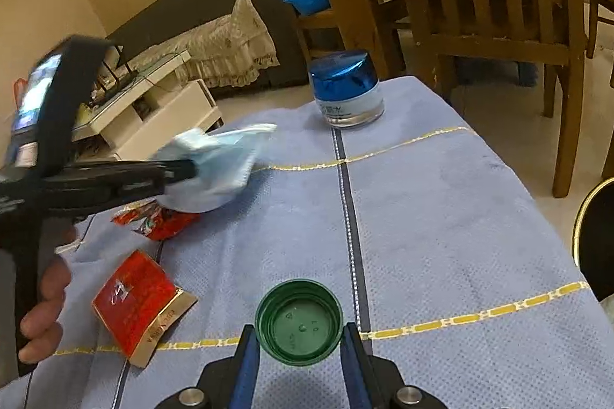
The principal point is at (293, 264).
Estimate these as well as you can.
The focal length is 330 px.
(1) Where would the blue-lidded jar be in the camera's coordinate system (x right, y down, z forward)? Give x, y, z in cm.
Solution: [4.0, -15.0, 26.2]
